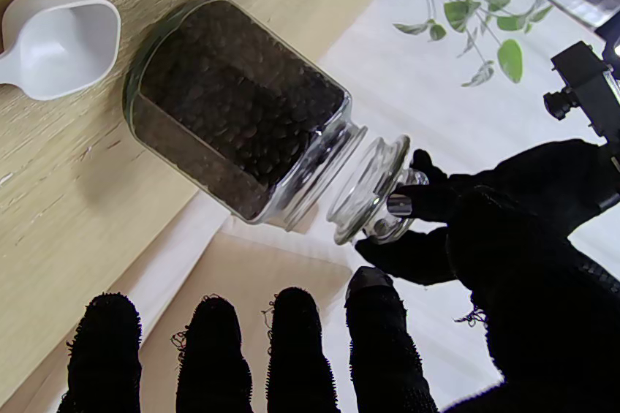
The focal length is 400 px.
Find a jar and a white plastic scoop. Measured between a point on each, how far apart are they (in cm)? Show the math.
Jar: pixel (237, 110), depth: about 23.9 cm
White plastic scoop: pixel (61, 23), depth: about 15.6 cm
Gap in the image plane: about 5.8 cm
Depth gap = 23.9 - 15.6 = 8.3 cm
Distance = sqrt(gap in the image plane^2 + depth gap^2) = sqrt(5.8^2 + 8.3^2) = 10.1 cm
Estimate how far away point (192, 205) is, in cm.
62.4
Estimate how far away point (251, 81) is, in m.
0.239
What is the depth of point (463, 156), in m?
0.797
